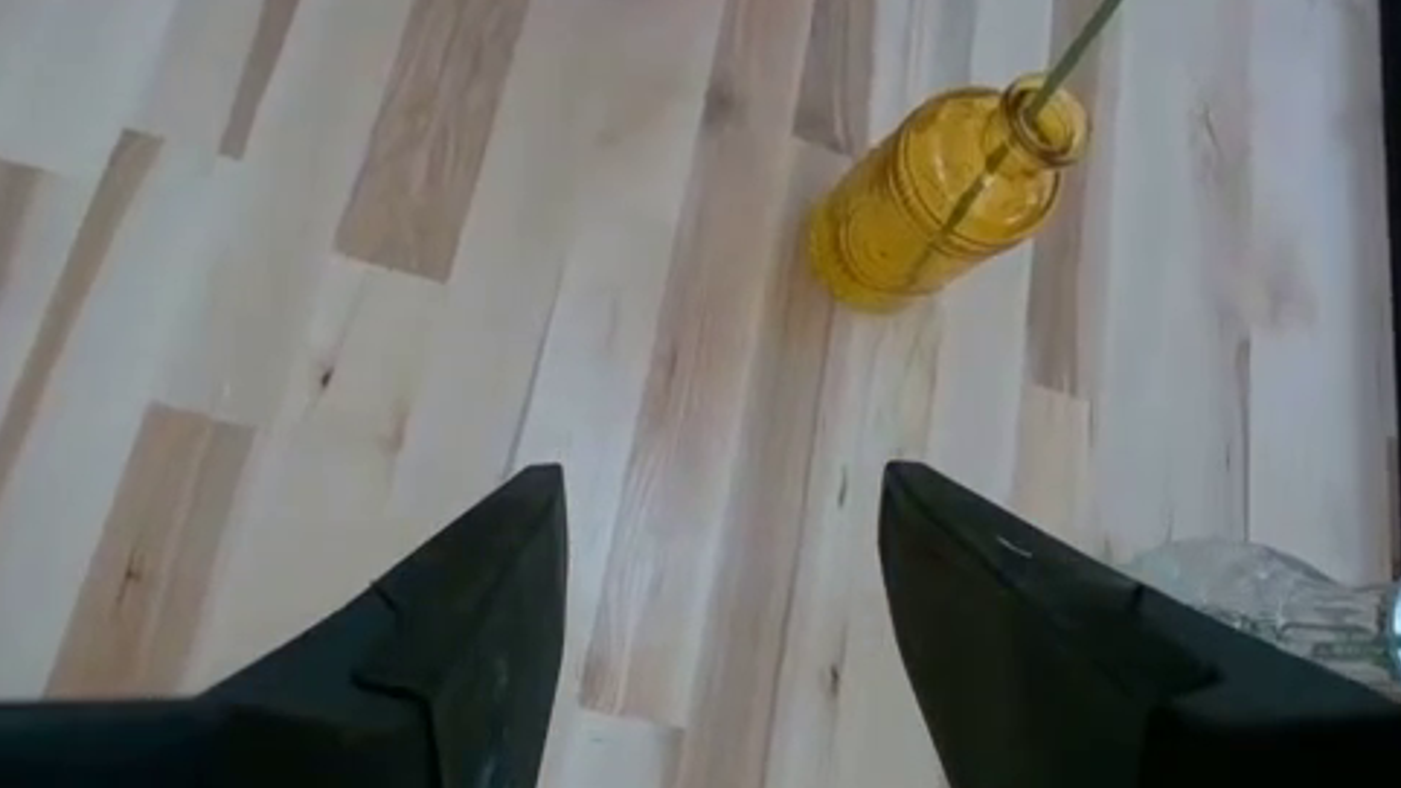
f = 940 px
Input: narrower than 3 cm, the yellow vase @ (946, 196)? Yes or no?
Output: no
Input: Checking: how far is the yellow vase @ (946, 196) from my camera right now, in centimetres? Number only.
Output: 33.6
